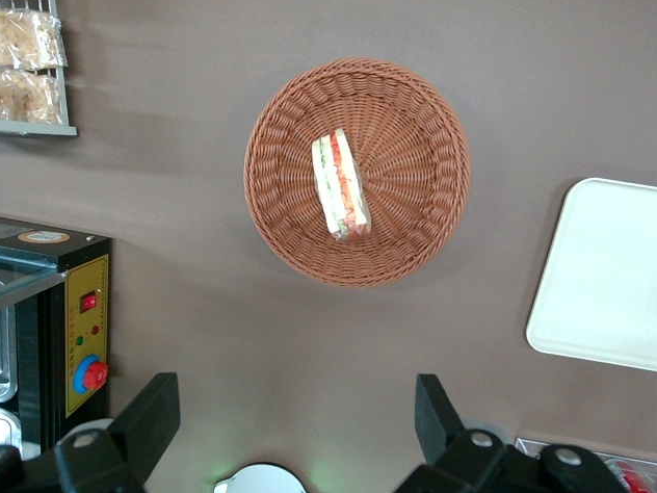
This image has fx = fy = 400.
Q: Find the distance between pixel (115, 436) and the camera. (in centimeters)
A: about 11.2 cm
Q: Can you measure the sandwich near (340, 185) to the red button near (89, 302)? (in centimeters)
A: about 41.3 cm
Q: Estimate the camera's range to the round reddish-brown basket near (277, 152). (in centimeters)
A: about 55.8 cm
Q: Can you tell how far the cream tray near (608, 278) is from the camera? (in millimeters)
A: about 577 mm
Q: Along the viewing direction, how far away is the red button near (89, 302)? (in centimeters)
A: about 59.3 cm
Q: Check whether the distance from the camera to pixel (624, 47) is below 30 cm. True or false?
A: false
